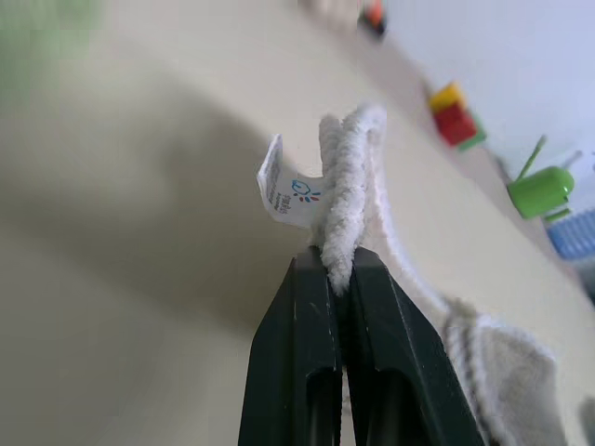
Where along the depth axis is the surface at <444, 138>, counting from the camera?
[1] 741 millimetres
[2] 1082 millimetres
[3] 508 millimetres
[3]

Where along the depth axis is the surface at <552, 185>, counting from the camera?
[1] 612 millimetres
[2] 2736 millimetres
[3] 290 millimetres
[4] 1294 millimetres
[1]

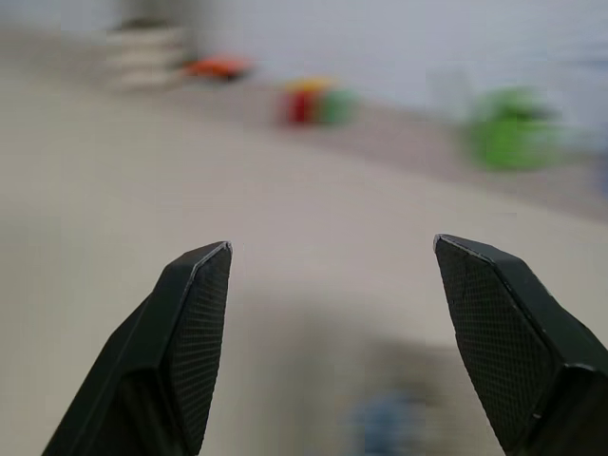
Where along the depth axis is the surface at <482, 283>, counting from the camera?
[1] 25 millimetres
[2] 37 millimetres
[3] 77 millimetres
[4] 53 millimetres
[3]

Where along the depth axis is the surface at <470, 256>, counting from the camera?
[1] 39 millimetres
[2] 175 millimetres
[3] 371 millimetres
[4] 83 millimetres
[4]

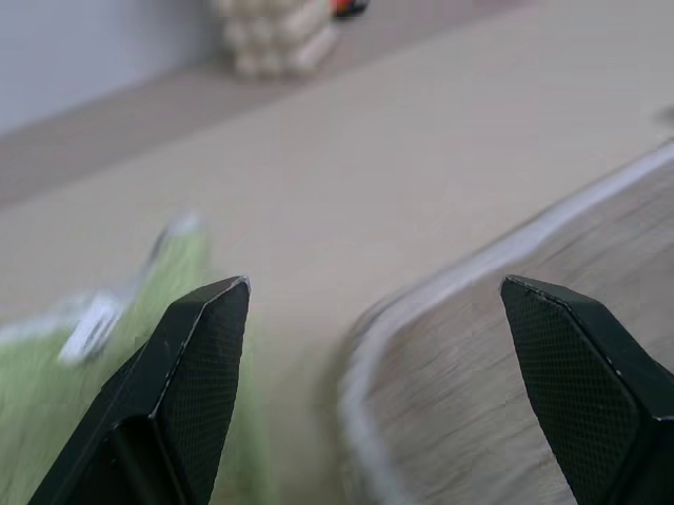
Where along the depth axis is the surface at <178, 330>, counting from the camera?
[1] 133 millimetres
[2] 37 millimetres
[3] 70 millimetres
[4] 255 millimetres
[3]

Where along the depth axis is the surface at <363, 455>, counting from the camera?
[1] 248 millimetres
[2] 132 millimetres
[2]

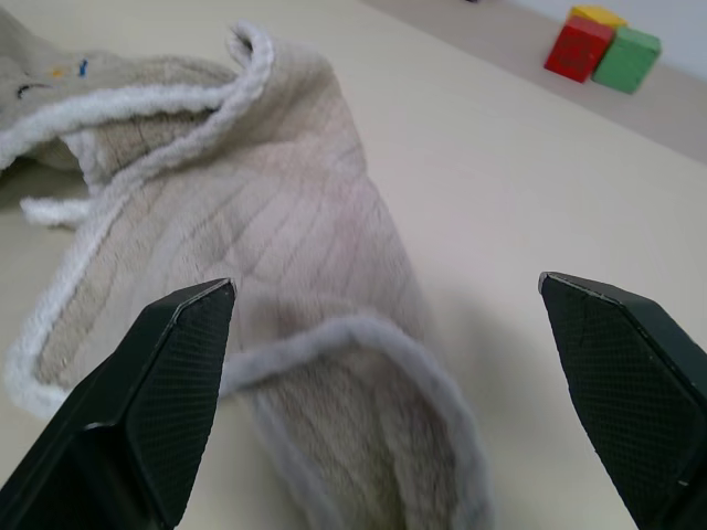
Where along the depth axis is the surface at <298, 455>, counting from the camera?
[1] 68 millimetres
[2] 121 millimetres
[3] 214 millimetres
[2]

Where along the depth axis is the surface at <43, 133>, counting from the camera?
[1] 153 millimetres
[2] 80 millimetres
[1]

